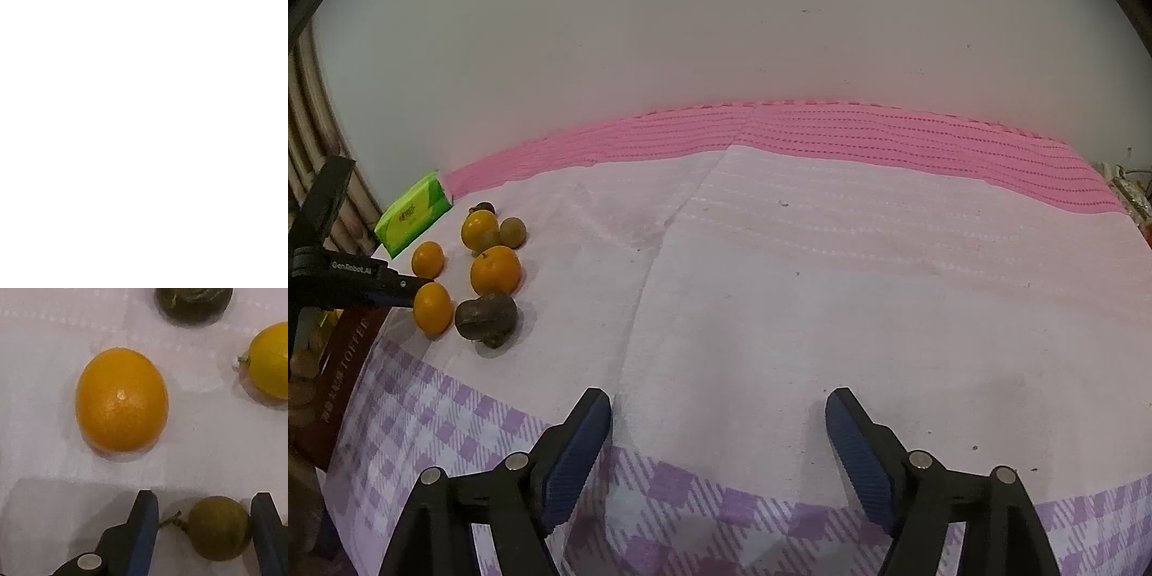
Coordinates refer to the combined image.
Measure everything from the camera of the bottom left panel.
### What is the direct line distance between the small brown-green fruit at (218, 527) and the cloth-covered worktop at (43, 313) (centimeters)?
roughly 13.6 centimeters

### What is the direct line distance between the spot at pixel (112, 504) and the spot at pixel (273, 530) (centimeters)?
roughly 6.8 centimeters

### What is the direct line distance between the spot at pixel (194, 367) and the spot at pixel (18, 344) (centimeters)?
roughly 9.0 centimeters

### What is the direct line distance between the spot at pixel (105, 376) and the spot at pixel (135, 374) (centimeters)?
roughly 1.1 centimeters

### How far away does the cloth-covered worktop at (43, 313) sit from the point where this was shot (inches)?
6.3 inches or so.

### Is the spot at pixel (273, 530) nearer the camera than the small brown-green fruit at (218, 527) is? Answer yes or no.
Yes.

